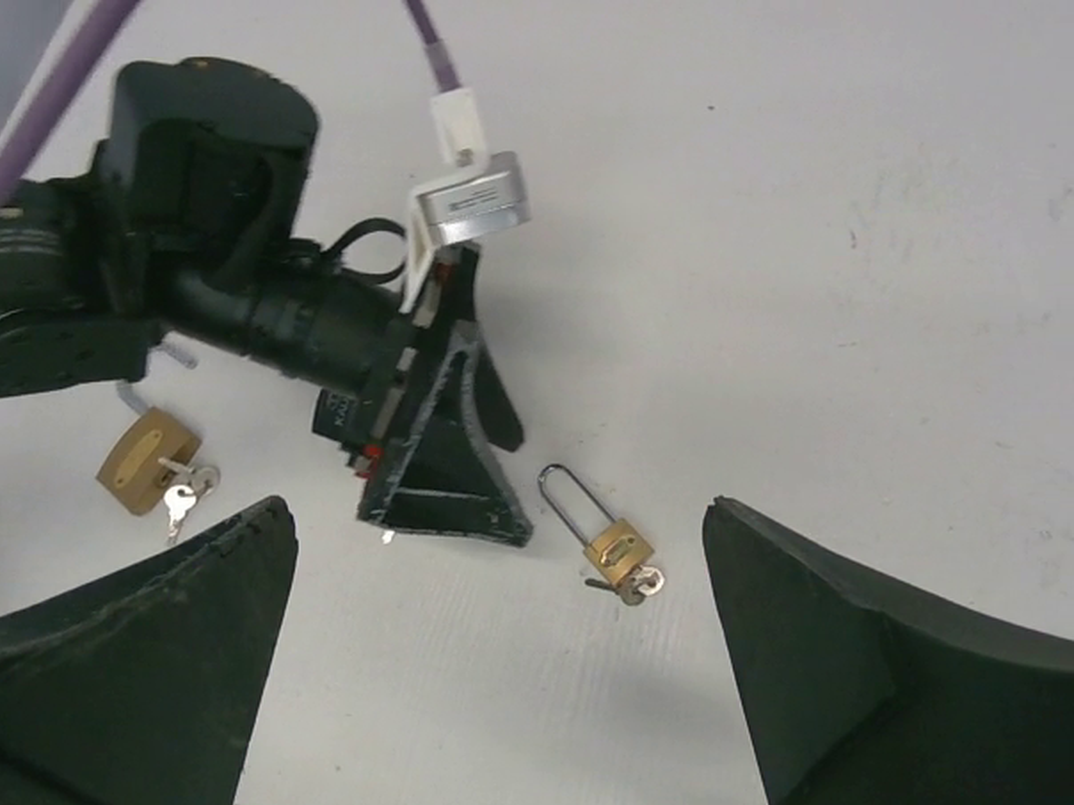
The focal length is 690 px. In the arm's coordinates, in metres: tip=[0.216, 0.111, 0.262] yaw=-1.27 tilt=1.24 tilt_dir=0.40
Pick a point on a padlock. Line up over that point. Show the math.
Padlock: at (617, 542)
Spot straight below the gripper: (635, 611)
Offset right in the image ≈ -0.007 m
Offset up in the image ≈ 0.036 m
Image right, in the arm's axes = (cos(yaw), sin(yaw)) = (cos(-1.27), sin(-1.27)) = (0.296, -0.955)
Image up, in the arm's axes = (-sin(yaw), cos(yaw)) = (0.955, 0.296)
Move = offset right × image right + offset up × image up = -0.007 × (0.296, -0.955) + 0.036 × (0.955, 0.296) = (0.032, 0.017) m
Target = tip + move = (0.216, 0.111) + (0.032, 0.017) = (0.248, 0.128) m
Length of the move = √(0.032² + 0.017²) = 0.036 m
Lined up already (within 0.02 m)? 0.036 ≥ 0.02, so no
